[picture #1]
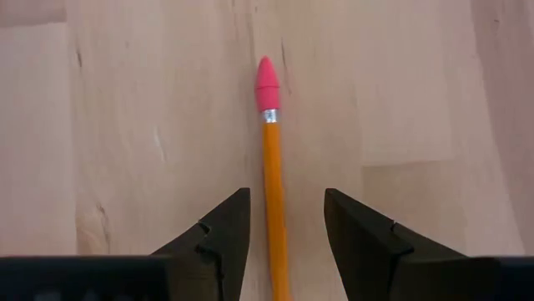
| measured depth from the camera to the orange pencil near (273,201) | 11.8 cm. |
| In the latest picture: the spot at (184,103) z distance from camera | 12.5 cm. |
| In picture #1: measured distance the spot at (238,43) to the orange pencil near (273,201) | 7.5 cm. |
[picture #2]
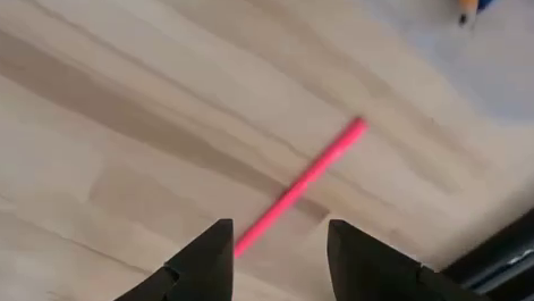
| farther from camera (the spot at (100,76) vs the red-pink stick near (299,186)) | The red-pink stick near (299,186). |
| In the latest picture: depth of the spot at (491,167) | 24.7 cm. |
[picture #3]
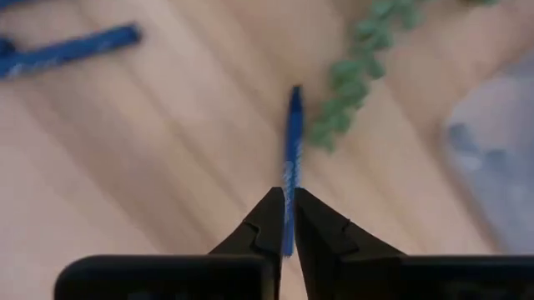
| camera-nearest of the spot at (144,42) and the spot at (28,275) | The spot at (144,42). |
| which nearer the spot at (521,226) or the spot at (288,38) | The spot at (288,38). |
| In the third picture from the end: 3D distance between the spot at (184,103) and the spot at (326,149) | 6.9 cm. |
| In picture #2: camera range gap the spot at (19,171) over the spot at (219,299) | 16.5 cm. |
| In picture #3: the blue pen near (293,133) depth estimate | 13.1 cm. |
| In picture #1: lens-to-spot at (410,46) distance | 13.1 cm. |
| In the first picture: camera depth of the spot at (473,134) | 12.8 cm. |
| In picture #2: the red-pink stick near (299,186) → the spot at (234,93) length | 7.9 cm. |
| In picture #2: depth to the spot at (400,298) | 6.5 cm. |
